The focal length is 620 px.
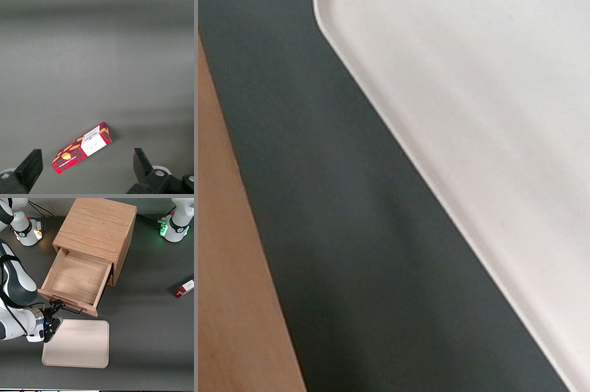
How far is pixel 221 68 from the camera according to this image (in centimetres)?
43.1

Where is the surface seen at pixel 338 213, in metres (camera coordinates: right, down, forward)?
(-0.035, 0.012, 0.393)

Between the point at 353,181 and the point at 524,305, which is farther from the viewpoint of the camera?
the point at 353,181

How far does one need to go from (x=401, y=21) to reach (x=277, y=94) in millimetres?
95

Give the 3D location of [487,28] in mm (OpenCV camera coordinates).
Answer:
(50, -90, 352)

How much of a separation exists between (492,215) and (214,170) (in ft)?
0.586

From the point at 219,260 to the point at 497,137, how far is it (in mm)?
193

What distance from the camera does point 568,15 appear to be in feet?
1.098

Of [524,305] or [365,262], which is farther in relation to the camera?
[365,262]

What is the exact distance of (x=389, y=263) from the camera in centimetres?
37.9

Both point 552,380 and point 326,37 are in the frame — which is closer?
point 552,380

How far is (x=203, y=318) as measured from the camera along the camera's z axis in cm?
18.6

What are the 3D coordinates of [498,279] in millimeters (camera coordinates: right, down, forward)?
(58, 47, 348)

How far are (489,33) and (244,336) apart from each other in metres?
0.226

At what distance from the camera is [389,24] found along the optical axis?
377mm

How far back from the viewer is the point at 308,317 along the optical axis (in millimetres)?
403

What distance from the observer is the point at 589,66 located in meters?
0.330

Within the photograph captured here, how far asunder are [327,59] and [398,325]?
0.170 meters

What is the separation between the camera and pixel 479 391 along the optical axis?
35.4 cm

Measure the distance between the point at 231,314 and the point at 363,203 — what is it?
0.194 m

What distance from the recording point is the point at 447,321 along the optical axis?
363 millimetres

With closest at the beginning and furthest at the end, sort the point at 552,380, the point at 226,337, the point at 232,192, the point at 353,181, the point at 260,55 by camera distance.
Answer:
the point at 226,337 < the point at 232,192 < the point at 552,380 < the point at 353,181 < the point at 260,55

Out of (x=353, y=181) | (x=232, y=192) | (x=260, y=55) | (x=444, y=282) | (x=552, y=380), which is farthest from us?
(x=260, y=55)
